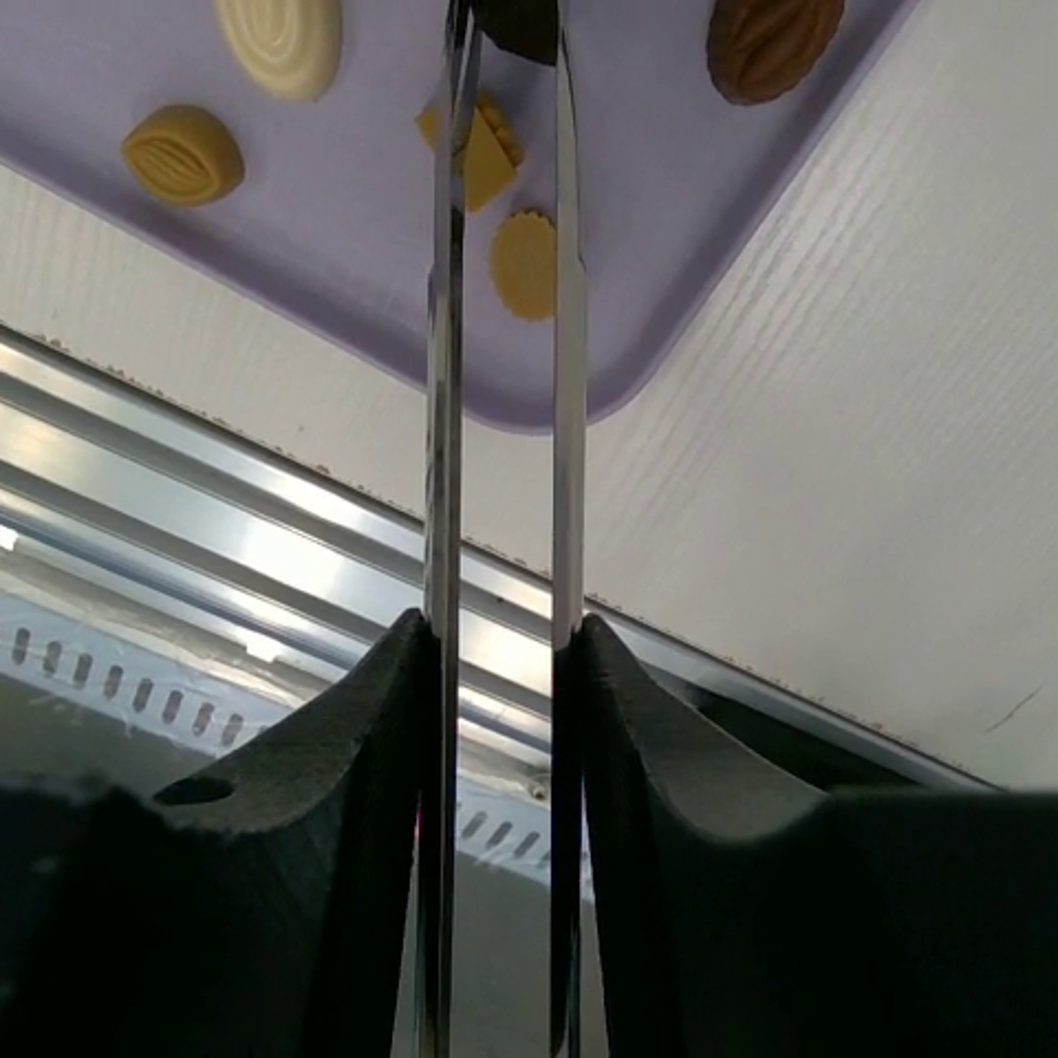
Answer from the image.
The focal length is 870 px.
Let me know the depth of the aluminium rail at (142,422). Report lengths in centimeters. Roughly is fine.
25 centimeters
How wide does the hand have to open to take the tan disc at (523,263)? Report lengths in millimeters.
15 millimeters
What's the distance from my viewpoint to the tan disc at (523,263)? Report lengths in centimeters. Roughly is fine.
20 centimeters
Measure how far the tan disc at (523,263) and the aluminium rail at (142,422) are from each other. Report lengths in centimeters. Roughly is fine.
13 centimeters
